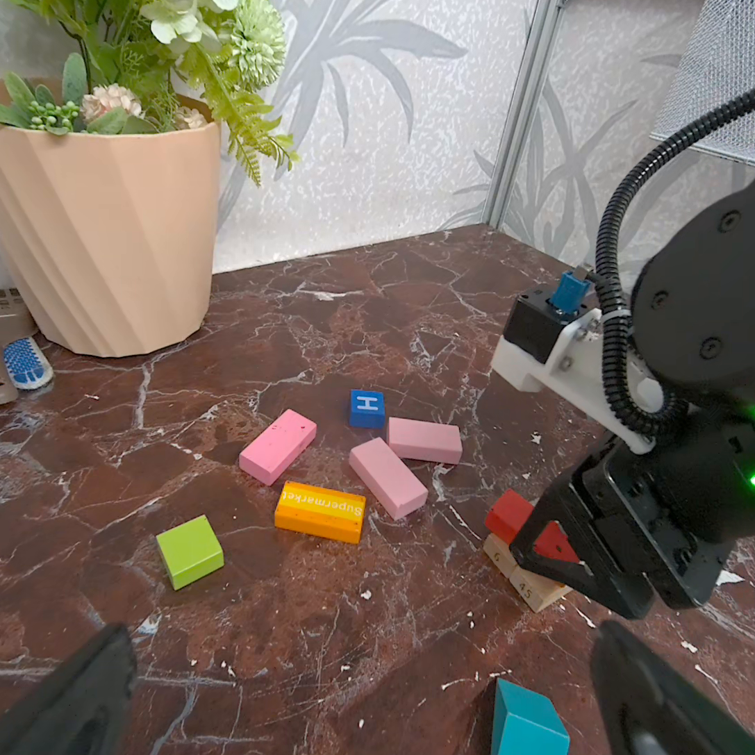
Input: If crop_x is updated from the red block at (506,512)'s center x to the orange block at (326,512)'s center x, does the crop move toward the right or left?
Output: Left.
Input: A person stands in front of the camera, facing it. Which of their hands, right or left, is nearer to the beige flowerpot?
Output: Right.
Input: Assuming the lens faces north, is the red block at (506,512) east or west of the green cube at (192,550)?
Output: East.
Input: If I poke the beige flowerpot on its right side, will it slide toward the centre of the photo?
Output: No.
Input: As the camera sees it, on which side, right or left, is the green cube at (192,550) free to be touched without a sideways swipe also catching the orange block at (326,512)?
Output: Left.
